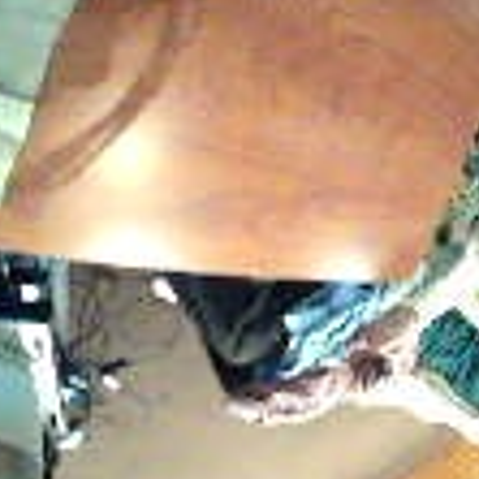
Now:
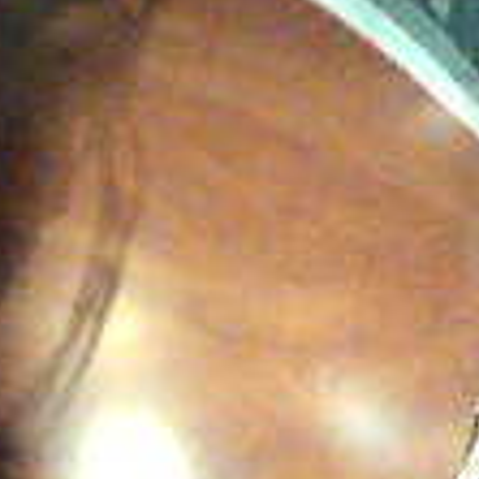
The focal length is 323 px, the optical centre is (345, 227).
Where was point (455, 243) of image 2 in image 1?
out of view
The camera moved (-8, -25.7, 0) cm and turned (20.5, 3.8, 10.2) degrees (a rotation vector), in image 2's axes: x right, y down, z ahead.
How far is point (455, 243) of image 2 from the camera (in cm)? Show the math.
Same point in image 1: out of view, so can't triangulate
Estimated depth ≈ 40.5 cm
